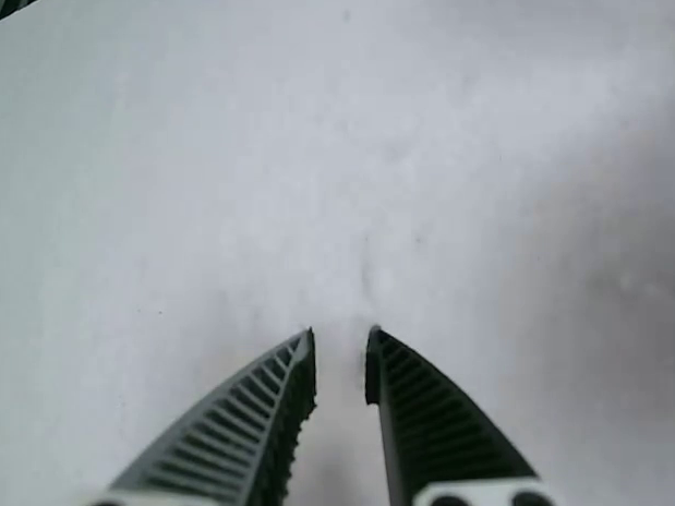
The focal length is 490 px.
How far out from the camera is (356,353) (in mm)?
167

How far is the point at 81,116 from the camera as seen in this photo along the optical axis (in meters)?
0.310

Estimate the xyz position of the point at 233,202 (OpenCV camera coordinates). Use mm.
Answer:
(-46, -23, 220)

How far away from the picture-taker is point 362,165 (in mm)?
196

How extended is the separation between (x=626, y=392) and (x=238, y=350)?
0.421ft

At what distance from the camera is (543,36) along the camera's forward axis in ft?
0.594

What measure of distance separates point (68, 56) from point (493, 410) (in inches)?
14.45

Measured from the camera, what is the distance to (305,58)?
0.236 metres

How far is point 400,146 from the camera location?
19.1cm

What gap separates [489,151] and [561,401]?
0.282ft

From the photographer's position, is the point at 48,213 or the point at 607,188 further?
the point at 48,213

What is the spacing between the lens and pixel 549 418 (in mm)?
135

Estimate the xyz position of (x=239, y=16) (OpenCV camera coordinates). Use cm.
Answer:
(-5.4, -13.1, 27.4)

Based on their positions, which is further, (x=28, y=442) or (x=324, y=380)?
(x=28, y=442)

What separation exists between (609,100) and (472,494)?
13.8 cm

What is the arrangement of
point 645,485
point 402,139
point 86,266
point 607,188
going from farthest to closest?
point 86,266
point 402,139
point 607,188
point 645,485

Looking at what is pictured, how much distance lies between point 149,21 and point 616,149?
289mm

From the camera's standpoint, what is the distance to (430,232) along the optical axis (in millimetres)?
172

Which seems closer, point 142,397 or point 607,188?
point 607,188

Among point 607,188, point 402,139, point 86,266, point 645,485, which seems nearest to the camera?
point 645,485

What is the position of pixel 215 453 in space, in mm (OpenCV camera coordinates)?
(-22, 36, 89)

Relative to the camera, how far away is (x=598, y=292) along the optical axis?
14.1cm

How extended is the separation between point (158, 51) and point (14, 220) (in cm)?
13.2
